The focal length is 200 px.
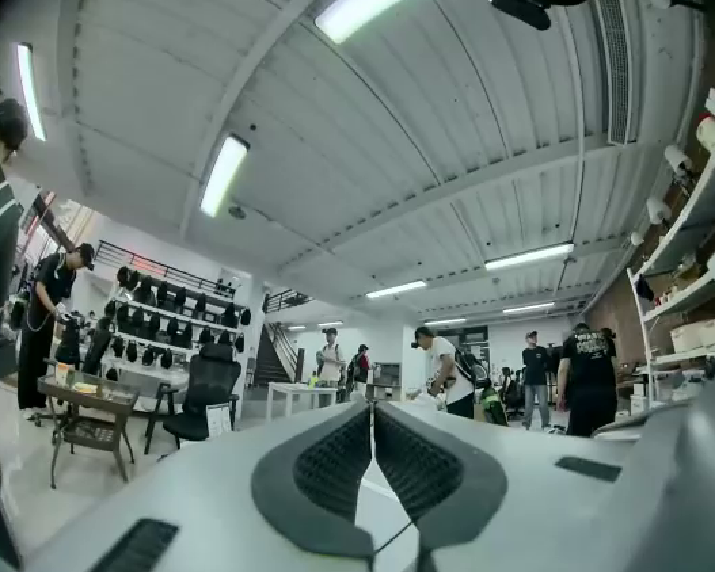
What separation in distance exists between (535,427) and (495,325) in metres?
2.73

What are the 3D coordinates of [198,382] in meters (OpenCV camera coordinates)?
(-1.520, 0.885, 1.558)

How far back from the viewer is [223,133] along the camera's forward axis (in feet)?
4.87

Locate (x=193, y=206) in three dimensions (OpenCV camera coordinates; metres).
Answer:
(-2.090, -1.037, 2.180)

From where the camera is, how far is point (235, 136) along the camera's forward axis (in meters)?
1.29

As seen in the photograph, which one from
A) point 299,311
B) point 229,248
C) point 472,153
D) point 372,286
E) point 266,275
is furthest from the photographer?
point 299,311

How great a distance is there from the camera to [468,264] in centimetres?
336.5

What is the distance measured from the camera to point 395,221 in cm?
234.2

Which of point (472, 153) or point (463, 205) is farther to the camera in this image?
point (463, 205)

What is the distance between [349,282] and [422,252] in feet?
6.16

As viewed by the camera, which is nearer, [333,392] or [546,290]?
[333,392]

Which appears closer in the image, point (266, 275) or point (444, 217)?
point (444, 217)

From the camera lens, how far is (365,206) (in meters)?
2.42

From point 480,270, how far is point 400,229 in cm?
183.2

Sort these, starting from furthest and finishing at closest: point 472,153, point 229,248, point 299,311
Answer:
point 299,311
point 229,248
point 472,153

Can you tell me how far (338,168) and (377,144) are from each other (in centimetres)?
47.6

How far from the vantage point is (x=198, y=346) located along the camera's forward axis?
8.009 ft

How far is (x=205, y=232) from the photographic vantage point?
10.024 feet

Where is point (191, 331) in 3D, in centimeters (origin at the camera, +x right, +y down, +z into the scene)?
(-227.4, 58.0, 236.1)

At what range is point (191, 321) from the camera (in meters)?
2.39

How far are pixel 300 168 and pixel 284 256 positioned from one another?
200.9cm

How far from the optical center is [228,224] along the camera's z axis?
2.86 meters

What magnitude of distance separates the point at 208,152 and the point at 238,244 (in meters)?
2.10
